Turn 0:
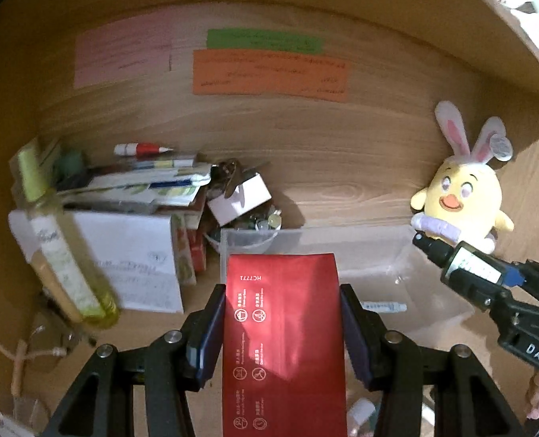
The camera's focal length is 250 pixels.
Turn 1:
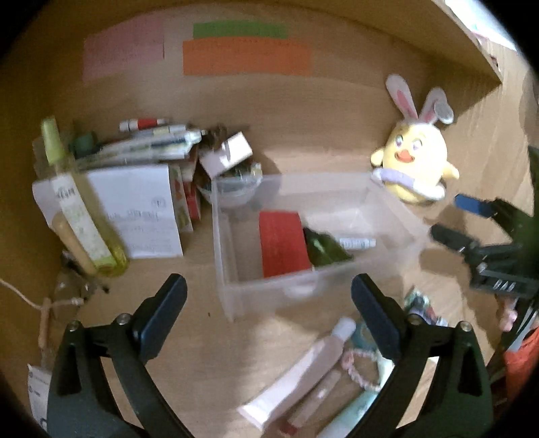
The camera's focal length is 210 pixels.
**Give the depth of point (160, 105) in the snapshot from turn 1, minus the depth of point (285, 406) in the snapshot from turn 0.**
182 mm.

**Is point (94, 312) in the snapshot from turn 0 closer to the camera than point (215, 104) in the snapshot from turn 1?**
Yes.

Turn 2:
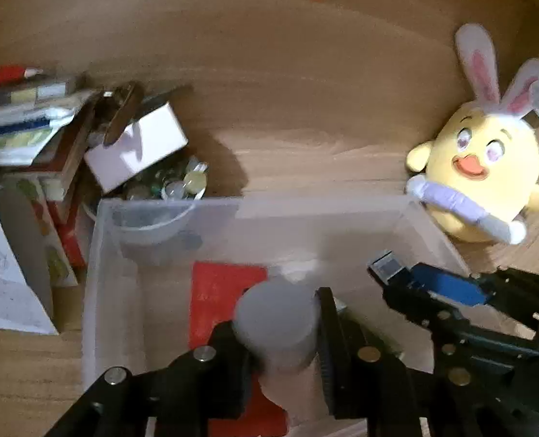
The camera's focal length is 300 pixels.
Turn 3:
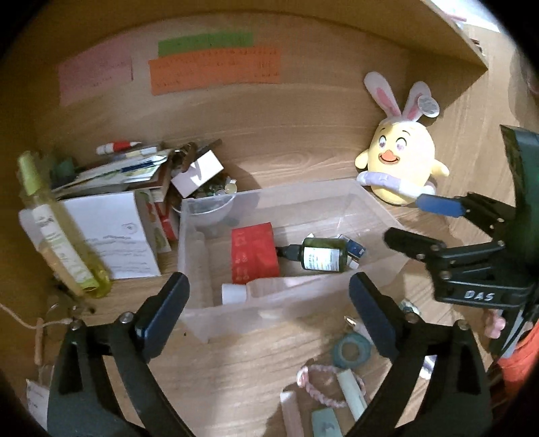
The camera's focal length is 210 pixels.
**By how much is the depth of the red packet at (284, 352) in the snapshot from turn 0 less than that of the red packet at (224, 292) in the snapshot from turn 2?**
103 mm.

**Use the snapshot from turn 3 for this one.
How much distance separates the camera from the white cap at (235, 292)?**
Around 184 mm.

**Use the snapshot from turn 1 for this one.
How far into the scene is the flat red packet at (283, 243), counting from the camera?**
Around 245 mm.

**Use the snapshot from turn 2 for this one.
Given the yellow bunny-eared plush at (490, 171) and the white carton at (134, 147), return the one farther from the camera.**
The yellow bunny-eared plush.

